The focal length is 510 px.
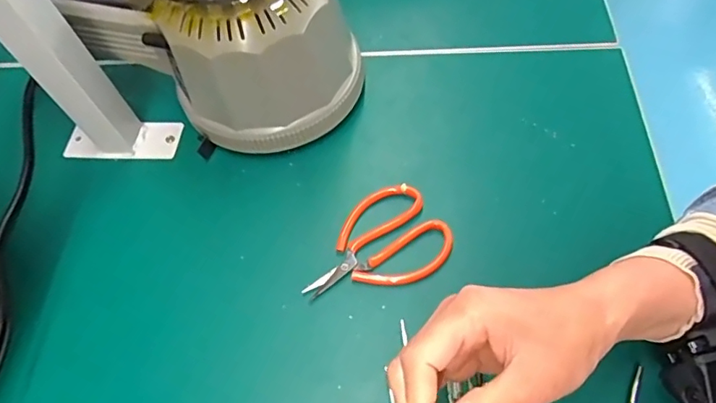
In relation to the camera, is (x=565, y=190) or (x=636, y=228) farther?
(x=565, y=190)

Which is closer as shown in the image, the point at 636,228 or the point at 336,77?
the point at 636,228

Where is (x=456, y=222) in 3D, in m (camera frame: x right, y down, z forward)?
(0.078, 0.016, 0.397)

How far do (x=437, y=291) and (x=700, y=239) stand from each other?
0.18m

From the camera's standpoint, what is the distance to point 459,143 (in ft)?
1.44

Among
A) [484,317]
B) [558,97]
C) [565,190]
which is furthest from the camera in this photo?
[558,97]

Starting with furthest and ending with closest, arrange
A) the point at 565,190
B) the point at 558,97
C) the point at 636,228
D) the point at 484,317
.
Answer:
the point at 558,97, the point at 565,190, the point at 636,228, the point at 484,317

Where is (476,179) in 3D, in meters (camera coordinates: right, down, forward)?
(0.099, -0.019, 0.417)

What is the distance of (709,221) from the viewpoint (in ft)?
1.03

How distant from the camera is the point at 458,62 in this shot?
0.48 meters

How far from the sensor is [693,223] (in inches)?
12.58

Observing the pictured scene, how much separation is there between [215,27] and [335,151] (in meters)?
0.14

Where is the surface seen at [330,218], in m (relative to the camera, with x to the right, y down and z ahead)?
(-0.022, 0.014, 0.420)

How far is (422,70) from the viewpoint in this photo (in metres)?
0.48

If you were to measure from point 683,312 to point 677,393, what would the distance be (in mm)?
49

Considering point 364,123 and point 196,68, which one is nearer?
point 196,68

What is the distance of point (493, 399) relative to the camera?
0.754 feet

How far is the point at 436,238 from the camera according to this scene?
391 millimetres

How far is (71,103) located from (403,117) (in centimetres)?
26.3

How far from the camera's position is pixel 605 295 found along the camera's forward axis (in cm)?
26.7

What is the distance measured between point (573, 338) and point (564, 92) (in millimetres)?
278

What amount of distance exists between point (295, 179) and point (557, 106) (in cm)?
24.0

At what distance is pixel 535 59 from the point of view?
472 mm
